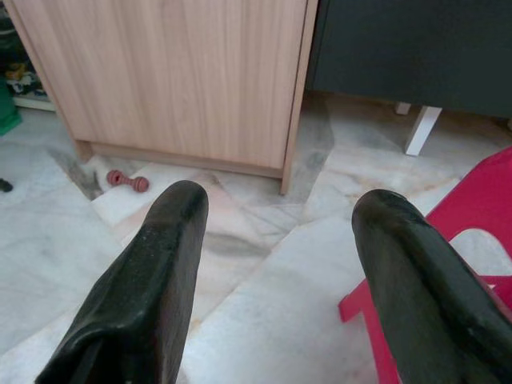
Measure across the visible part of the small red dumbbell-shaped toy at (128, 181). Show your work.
Physical size ≈ 11.0 cm
Opposite edges: (107, 176), (149, 187)
Apparent size = √((149 − 107)² + (187 − 176)²) = 43 px
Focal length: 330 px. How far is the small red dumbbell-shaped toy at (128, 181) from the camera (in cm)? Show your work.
Distance from the camera = focal length × physical size / apparent size = 330 × 11.0 / 43 = 84.4 cm
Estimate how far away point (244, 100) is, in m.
0.67
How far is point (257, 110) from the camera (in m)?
0.68
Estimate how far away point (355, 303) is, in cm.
57.5
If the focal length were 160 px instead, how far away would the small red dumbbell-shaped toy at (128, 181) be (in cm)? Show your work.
Distance from the camera = focal length × physical size / apparent size = 160 × 11.0 / 43 = 40.9 cm
